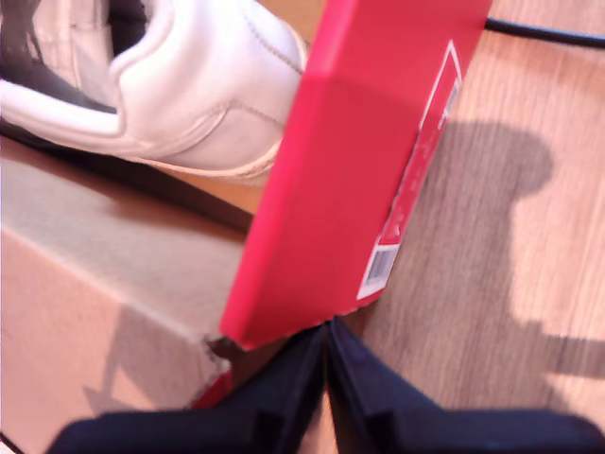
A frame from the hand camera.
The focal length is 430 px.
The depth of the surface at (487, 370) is 6.7 in.
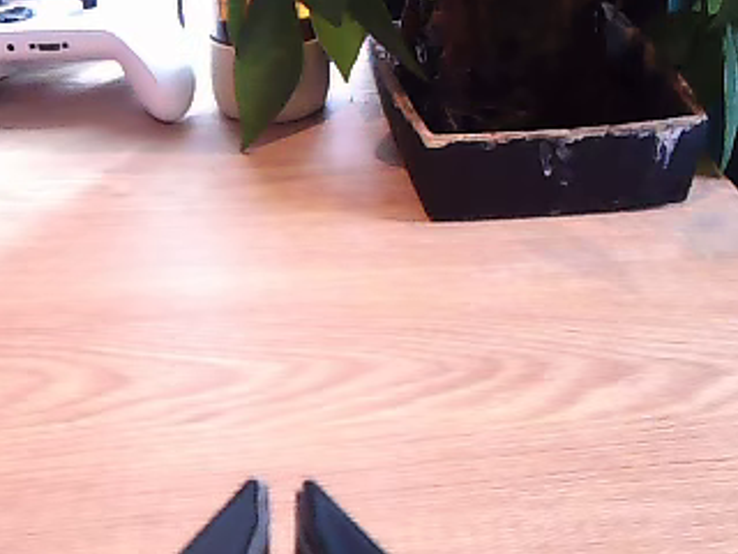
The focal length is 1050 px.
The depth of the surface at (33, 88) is 23.4 in.
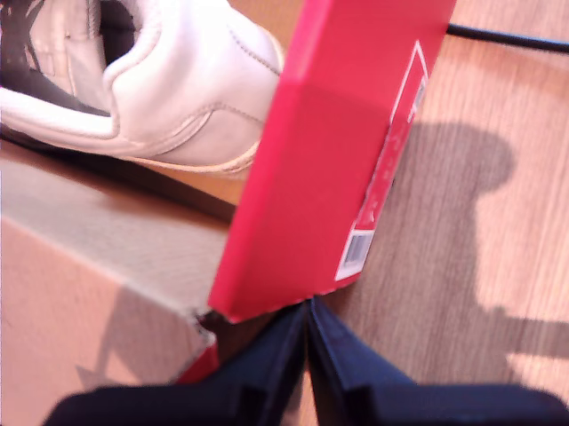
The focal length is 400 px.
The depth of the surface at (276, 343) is 3.8 in.
